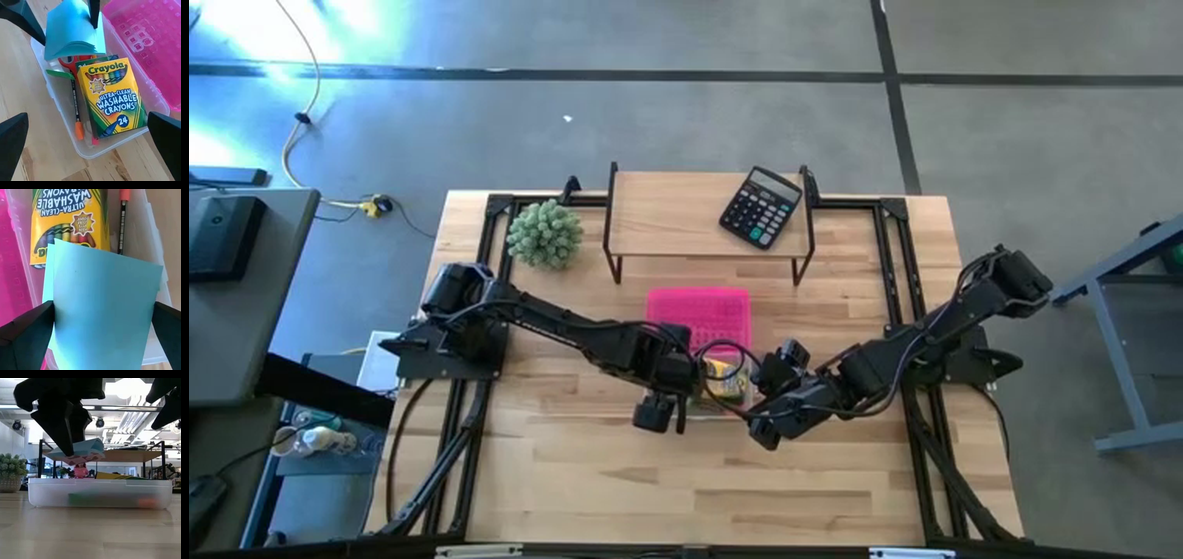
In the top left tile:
gripper axis vs the pencil at (x=75, y=110): inside 3.6 cm? Reply YES or NO.
NO
you're the gripper. is the yellow-green crayon box at (x=112, y=95) less than 14 cm from your fingertips? Reply YES or NO.
YES
Tell me how far into the scene the pencil at (x=75, y=110) sits, measured from the camera.
25.6 cm
